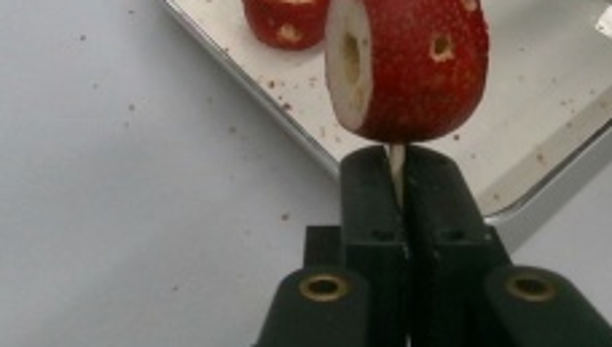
Query: Camera distance of the red cored fruit at pixel (409, 44)? (in inches) Leave out the unit.
Result: 2.8
Query: Camera distance of pixel (516, 334)? (in inches) Leave out the unit.
Result: 2.3
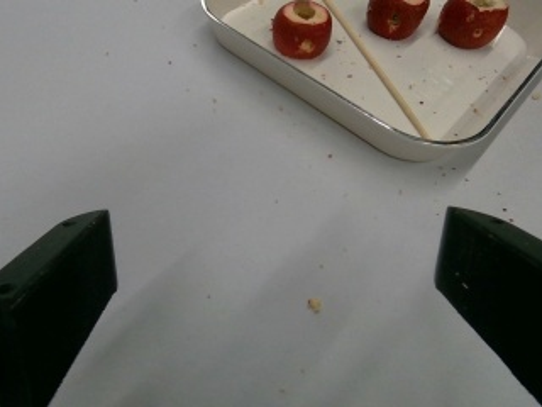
Query: Camera distance of the fruit at pixel (304, 29)? (in inches) Leave out the unit.
Result: 6.8
Query: Camera distance of pixel (429, 107)? (in inches) Leave out the unit.
Result: 7.0
